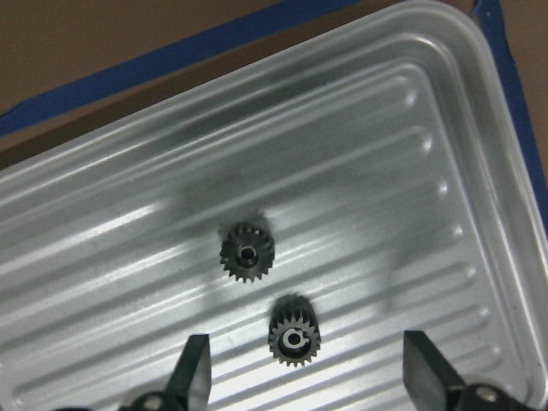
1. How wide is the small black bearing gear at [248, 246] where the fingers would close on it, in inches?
Best guess: 0.8 in.
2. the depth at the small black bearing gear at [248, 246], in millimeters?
It's about 154 mm away.
